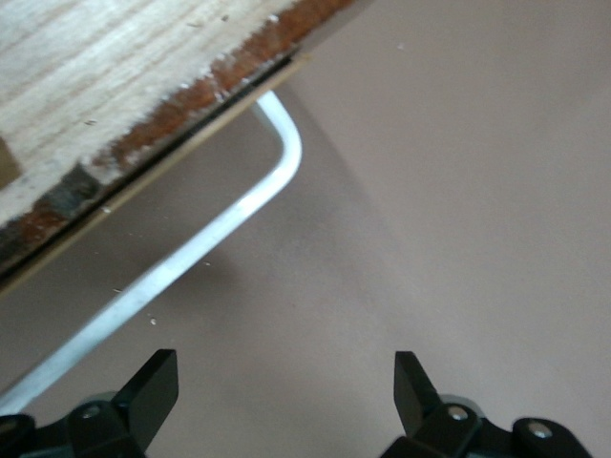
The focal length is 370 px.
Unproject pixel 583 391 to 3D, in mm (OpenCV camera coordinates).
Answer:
(302, 174, 402)

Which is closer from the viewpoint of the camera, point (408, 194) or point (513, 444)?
point (513, 444)

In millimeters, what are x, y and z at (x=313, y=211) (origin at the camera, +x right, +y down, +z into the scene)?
(4, -17, 296)

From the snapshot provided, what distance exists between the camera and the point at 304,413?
0.989ft

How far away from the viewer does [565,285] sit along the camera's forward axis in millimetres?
386

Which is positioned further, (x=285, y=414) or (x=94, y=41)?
(x=285, y=414)

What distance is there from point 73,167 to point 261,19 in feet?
0.283

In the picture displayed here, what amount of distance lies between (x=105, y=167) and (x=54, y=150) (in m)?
0.042

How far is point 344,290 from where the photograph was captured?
308mm

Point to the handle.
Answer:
(221, 224)

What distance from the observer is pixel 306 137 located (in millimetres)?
291

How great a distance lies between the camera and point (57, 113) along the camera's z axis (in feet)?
0.509

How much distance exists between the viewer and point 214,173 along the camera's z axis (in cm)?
27.1

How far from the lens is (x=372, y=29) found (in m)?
0.303

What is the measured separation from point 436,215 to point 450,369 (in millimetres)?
146

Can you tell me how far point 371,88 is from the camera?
1.005 feet

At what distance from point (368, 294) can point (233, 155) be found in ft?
0.519

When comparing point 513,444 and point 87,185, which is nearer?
point 513,444
